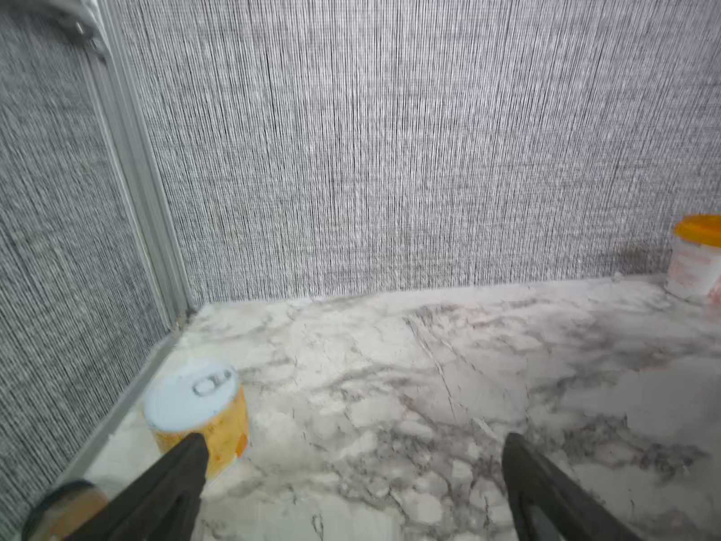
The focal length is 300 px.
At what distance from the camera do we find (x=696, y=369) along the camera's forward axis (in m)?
0.357

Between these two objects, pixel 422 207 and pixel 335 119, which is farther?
pixel 422 207

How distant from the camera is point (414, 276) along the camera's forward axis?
1.855ft

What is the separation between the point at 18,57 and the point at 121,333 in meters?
0.304

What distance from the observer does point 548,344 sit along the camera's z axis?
39.7cm

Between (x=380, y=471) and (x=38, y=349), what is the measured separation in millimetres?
354

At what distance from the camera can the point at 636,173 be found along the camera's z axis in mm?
554

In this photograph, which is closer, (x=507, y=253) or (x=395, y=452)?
(x=395, y=452)

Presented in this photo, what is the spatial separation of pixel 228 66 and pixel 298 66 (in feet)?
0.314

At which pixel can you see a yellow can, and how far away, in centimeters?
(198, 412), 22.9 centimeters

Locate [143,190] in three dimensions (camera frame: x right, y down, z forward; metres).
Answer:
(-0.322, -0.111, 0.437)

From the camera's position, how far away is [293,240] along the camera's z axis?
1.699 feet

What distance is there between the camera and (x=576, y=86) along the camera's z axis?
49.0 cm

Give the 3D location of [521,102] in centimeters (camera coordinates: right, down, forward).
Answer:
(25.0, -24.6, 48.8)

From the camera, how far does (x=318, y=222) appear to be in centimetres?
51.3

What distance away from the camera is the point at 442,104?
0.474 metres

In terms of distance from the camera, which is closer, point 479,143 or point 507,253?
point 479,143

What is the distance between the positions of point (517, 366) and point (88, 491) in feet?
1.335
